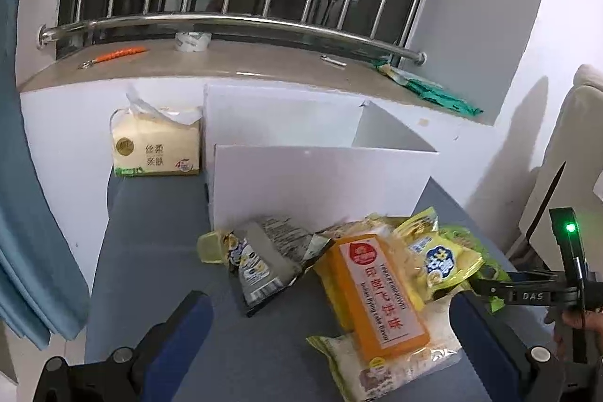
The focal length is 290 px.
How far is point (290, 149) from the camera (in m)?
0.263
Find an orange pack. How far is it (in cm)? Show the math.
Location: (381, 297)
Edge pixels: (346, 307), (404, 283)
Size in the image = √((404 − 346)² + (307 − 283)²) = 63 px
Physical size ≈ 5.2 cm
Depth = focal length × physical size ÷ size in the image = 290 × 5.2 ÷ 63 = 23.9 cm
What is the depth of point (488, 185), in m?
0.905
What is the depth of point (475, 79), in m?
0.759
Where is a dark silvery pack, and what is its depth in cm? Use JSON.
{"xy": [264, 264], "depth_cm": 23.8}
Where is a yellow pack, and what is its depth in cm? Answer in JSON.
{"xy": [437, 260], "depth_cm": 28.9}
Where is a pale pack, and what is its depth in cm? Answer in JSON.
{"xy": [386, 372], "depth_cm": 19.1}
